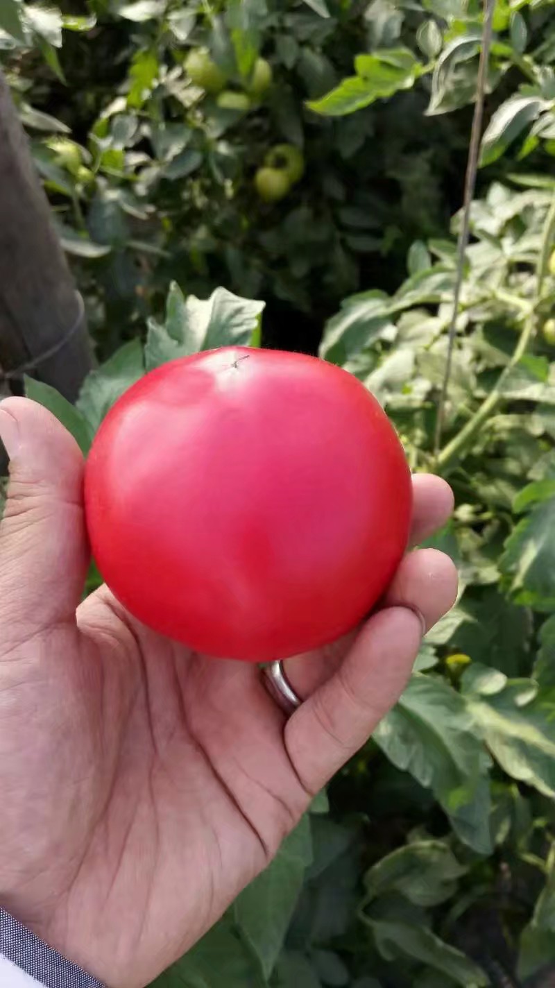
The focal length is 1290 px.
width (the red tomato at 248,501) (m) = 0.09
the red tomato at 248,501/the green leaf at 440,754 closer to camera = red tomato
